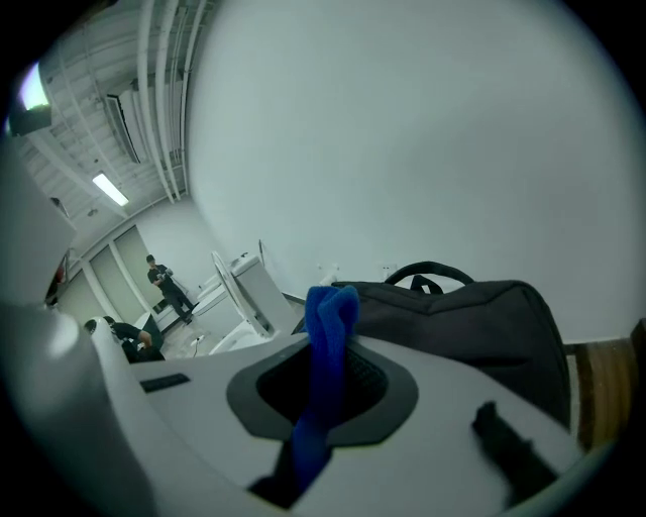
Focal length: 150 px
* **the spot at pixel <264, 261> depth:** 1461 mm
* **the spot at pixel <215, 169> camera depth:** 1200 mm
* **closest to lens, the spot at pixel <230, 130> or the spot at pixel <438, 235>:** The spot at pixel <438, 235>
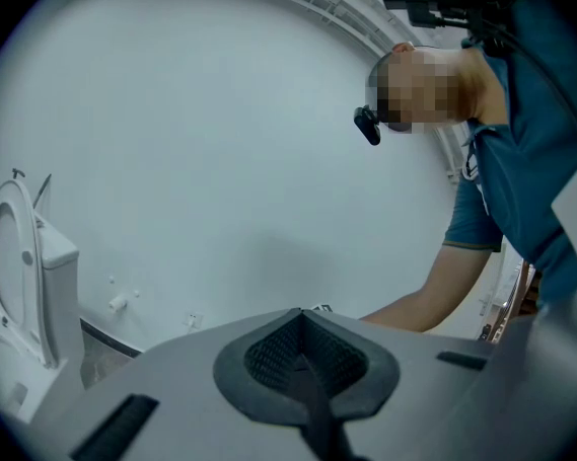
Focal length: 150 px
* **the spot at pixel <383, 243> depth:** 917 mm
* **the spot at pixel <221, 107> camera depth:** 553 mm
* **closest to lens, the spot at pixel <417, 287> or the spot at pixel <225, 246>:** The spot at pixel <225, 246>
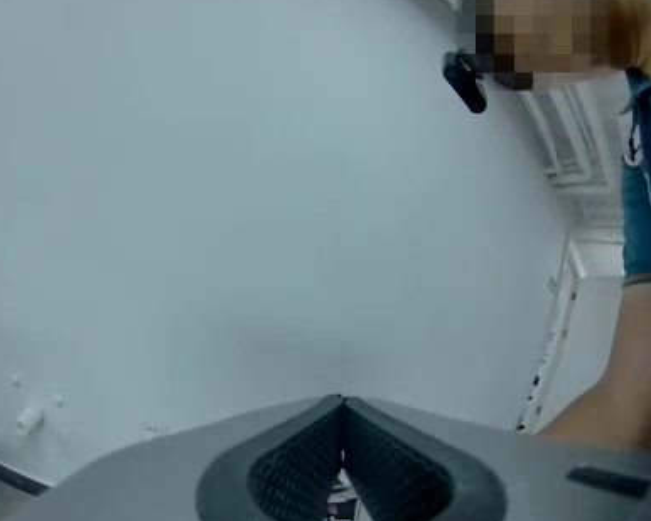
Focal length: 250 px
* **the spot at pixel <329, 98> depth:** 756 mm
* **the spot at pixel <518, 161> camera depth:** 1261 mm
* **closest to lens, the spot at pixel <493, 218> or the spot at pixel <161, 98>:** The spot at pixel <161, 98>
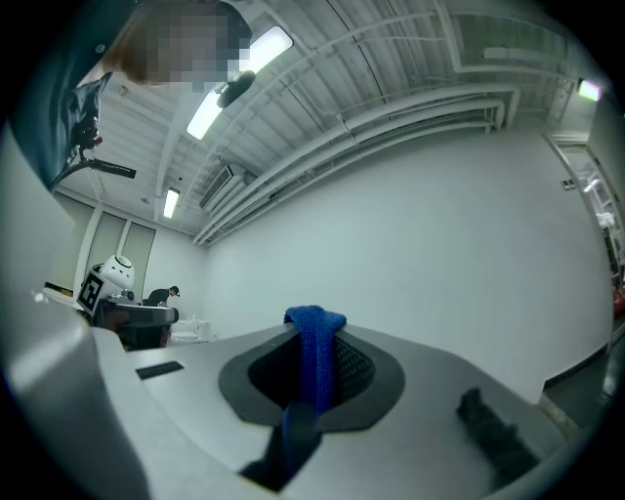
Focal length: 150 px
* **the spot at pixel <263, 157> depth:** 1671 mm
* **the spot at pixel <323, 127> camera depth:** 1310 mm
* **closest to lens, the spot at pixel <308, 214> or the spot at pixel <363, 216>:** The spot at pixel <363, 216>
